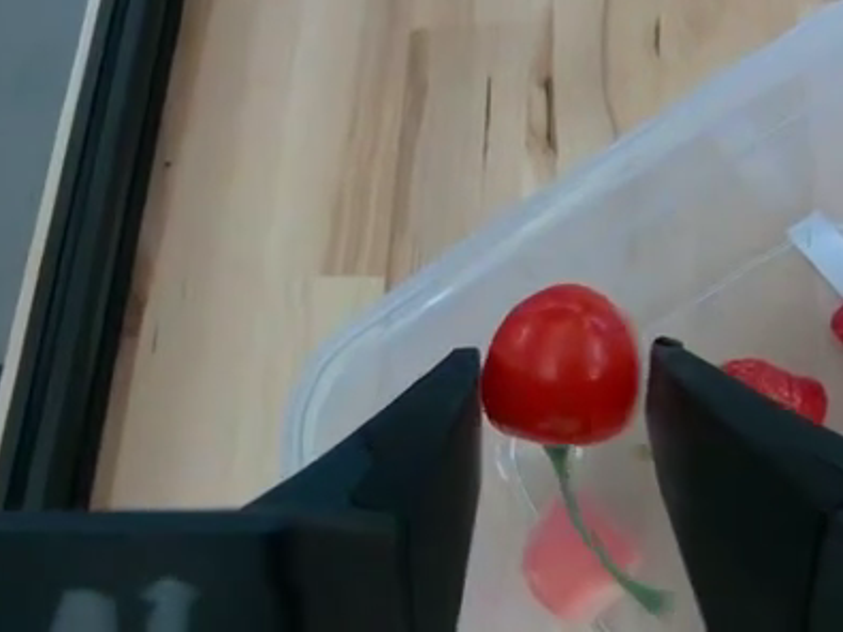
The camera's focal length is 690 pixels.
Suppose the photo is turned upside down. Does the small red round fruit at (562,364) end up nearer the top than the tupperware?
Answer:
yes
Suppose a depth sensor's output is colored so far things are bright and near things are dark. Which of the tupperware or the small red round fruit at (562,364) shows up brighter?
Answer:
the tupperware
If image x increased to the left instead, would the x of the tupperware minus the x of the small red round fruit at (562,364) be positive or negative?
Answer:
negative
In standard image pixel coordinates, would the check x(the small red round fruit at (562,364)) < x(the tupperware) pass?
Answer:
yes
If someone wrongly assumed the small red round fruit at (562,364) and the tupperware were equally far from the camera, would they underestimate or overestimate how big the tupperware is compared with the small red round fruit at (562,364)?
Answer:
underestimate
